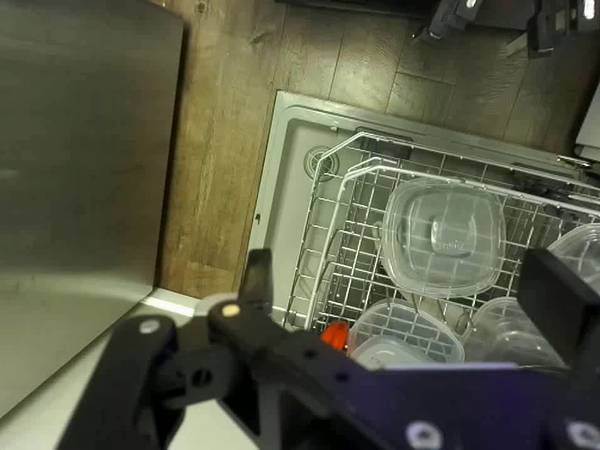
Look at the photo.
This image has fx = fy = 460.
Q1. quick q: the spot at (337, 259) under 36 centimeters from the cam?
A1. No

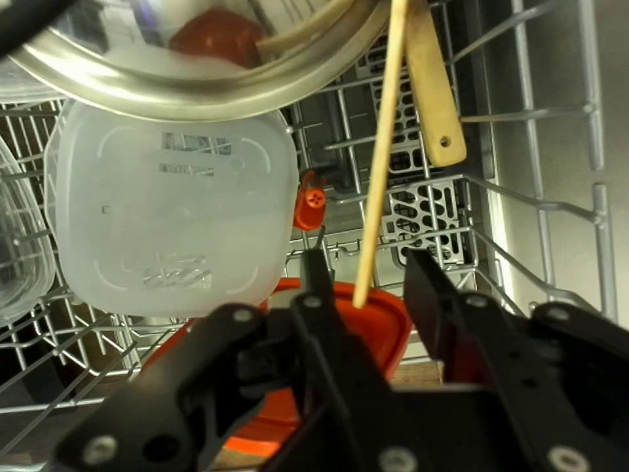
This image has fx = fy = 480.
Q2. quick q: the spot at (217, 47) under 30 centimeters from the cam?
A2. Yes

